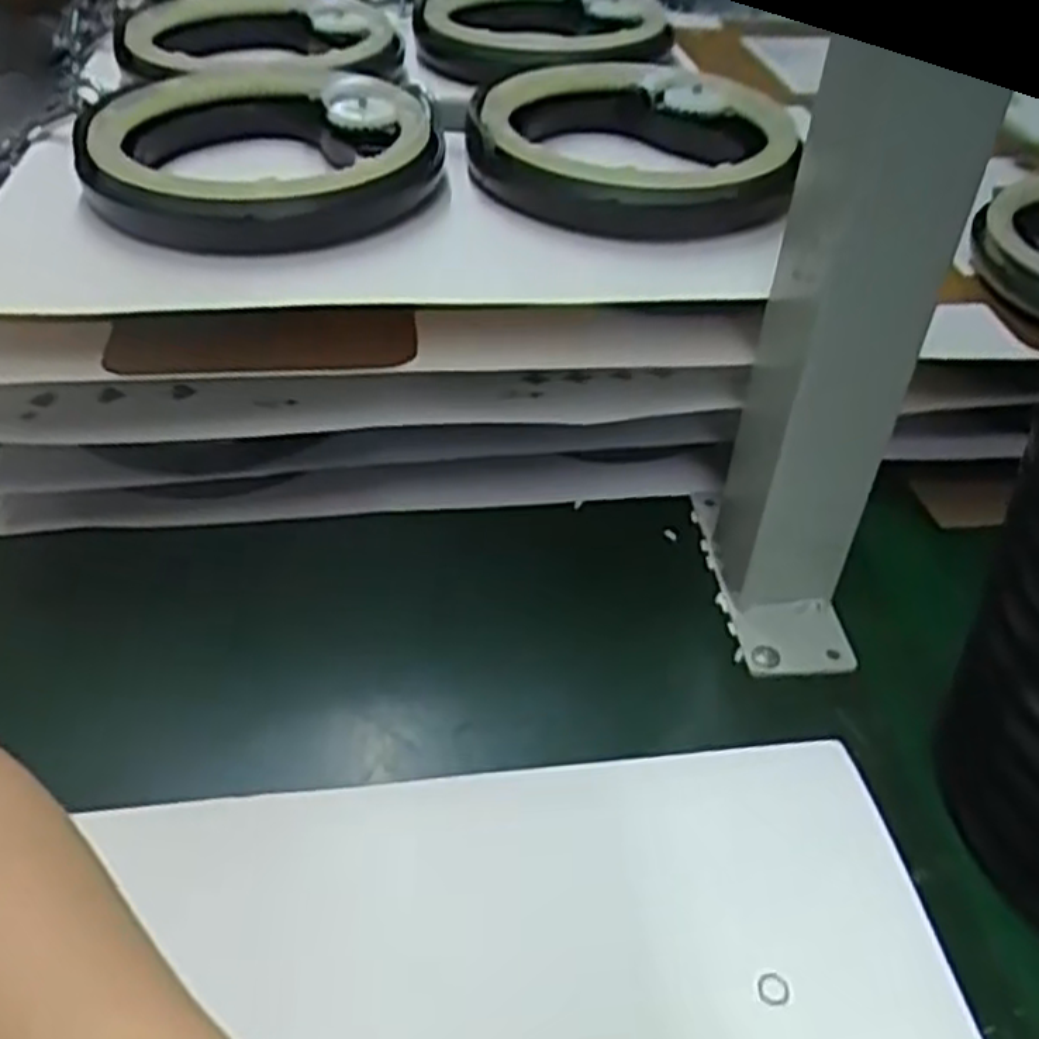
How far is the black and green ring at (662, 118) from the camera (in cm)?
39.0
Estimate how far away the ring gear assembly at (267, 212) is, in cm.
37.7
